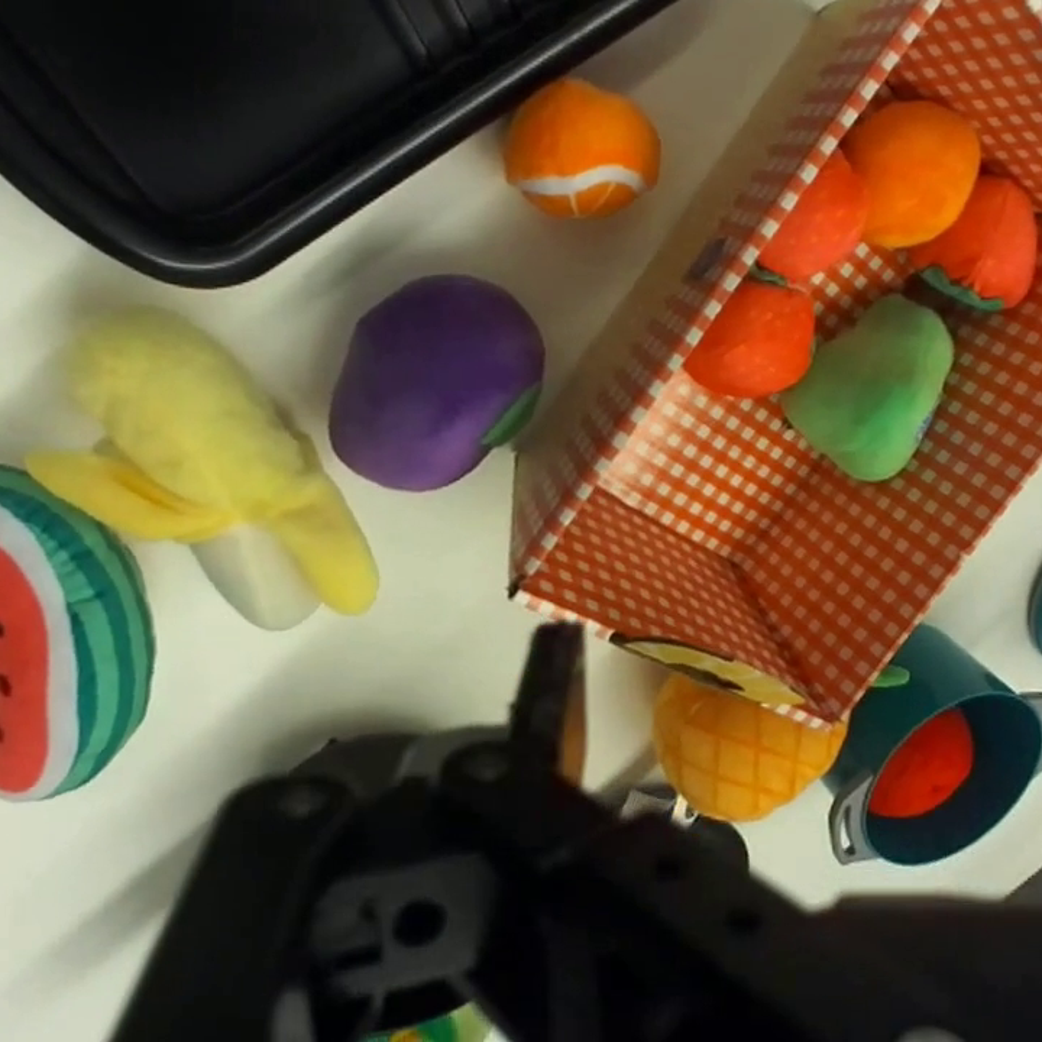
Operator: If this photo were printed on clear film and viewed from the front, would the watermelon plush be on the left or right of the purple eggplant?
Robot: left
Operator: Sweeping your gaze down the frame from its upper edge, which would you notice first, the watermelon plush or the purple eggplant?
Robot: the purple eggplant
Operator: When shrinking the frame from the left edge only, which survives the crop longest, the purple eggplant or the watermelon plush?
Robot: the purple eggplant
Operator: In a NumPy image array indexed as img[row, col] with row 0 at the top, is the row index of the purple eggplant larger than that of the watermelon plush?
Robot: no
